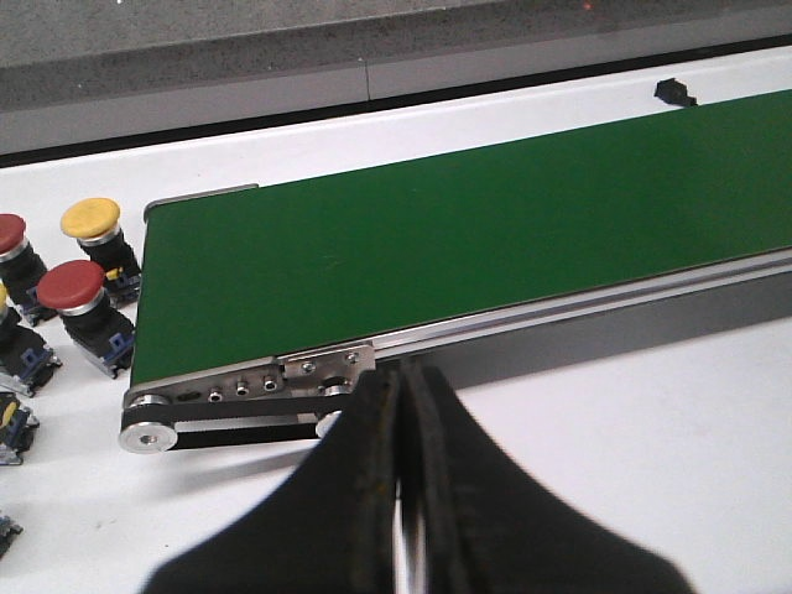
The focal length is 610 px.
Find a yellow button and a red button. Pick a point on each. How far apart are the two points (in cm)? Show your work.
Yellow button: pixel (92, 217), depth ≈ 40.8 cm
Red button: pixel (72, 284), depth ≈ 36.5 cm
Gap in the image plane ≈ 4.5 cm
Depth gap = 40.8 - 36.5 = 4.3 cm
Distance = √(gap in the image plane² + depth gap²) = √(4.5² + 4.3²) = 6.2 cm
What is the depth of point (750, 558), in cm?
30.7
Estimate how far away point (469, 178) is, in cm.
42.0
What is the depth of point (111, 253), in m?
0.422
